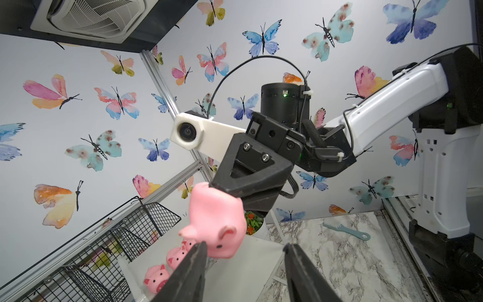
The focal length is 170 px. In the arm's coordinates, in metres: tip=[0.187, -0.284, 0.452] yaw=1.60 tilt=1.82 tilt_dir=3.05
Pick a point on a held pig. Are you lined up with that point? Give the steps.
Held pig: pixel (216, 225)
Going straight down, the gripper lands at: (244, 249)
Offset right in the image ≈ -0.007 m
Offset up in the image ≈ -0.002 m
Image right, in the arm's axes = (cos(yaw), sin(yaw)) = (cos(1.60), sin(1.60)) = (-0.029, 1.000)
Image up, in the arm's axes = (-sin(yaw), cos(yaw)) = (-1.000, -0.029)
Move = offset right × image right + offset up × image up = -0.007 × (-0.029, 1.000) + (-0.002) × (-1.000, -0.029) = (0.002, -0.007) m
Goal = tip + move = (0.187, -0.284) + (0.002, -0.007) = (0.189, -0.291) m
Distance to move = √(0.002² + (-0.007)²) = 0.007 m
Lined up (within 0.02 m)? 0.007 < 0.02, so yes
